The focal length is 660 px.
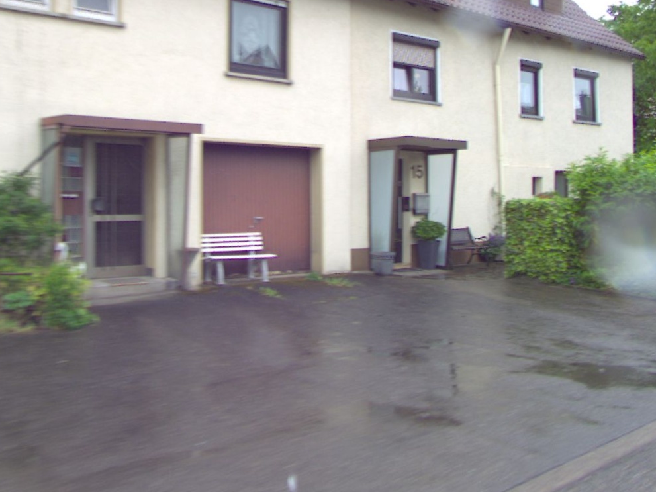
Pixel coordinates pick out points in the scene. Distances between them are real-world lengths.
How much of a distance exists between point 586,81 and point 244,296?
12.8m

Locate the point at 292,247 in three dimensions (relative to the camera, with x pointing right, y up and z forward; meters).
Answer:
(-0.64, -0.02, 11.68)

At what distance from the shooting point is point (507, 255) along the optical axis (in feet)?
39.7

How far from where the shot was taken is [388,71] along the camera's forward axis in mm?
12767

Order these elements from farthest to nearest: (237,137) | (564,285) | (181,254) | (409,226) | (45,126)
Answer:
(409,226)
(564,285)
(237,137)
(181,254)
(45,126)

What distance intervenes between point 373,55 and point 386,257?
12.2 feet

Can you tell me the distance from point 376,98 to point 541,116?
5.30 metres

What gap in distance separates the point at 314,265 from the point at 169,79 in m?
4.22

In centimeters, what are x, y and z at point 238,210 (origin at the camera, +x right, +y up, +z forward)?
(-150, 55, 1090)

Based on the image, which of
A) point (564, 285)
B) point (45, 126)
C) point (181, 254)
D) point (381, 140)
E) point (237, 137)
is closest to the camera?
point (45, 126)

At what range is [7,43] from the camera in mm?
7958

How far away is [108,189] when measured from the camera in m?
9.21

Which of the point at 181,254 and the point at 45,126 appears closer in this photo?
the point at 45,126

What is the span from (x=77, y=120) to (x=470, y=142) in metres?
9.12

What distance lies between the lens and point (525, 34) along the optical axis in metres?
15.7

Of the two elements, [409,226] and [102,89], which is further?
[409,226]

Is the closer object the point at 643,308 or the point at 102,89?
the point at 102,89

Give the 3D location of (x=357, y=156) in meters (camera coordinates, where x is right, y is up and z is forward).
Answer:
(0.52, 1.59, 12.29)

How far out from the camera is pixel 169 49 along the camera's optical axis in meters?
9.56

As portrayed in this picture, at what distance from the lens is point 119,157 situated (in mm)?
9338

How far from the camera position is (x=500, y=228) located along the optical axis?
1506 centimetres

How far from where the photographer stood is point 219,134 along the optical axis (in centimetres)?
1023

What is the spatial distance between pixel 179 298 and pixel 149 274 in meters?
1.09
